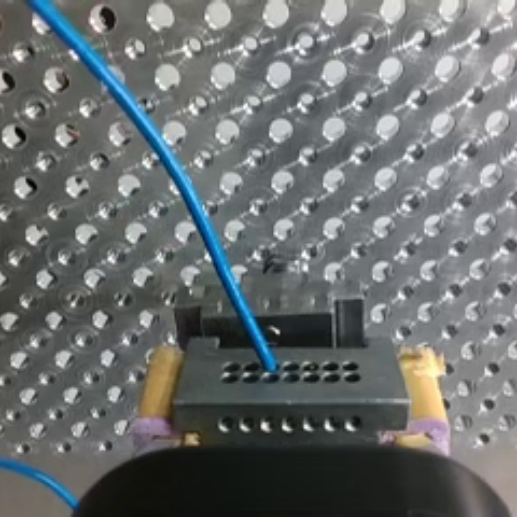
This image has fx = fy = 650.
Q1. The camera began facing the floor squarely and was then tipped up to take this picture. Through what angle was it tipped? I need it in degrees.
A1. ~26 deg

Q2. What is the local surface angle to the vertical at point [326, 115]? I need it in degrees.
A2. ~90 deg

